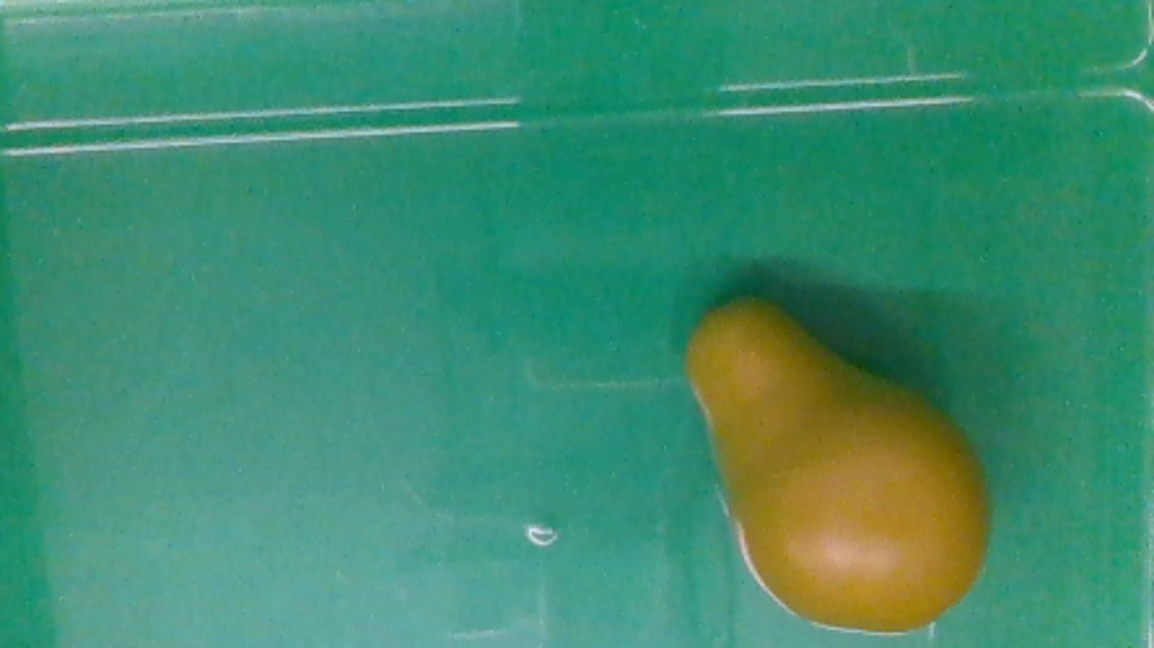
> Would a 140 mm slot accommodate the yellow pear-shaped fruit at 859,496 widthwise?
yes
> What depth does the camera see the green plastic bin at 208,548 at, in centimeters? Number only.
46.2
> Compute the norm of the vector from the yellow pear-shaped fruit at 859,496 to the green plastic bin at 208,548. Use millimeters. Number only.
190
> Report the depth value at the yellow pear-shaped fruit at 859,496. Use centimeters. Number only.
38.8
